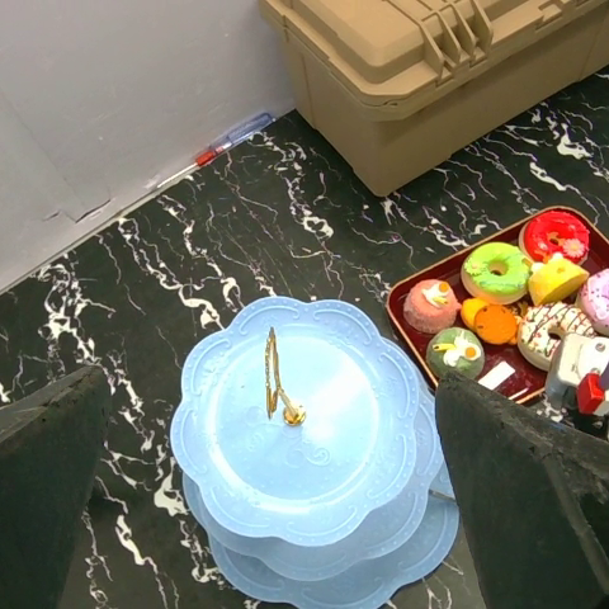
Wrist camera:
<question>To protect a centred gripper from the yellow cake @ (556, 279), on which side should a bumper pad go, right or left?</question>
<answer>Right</answer>
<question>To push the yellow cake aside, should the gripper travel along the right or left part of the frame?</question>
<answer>Right</answer>
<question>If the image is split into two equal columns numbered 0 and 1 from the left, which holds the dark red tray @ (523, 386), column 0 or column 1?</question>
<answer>Column 1</answer>
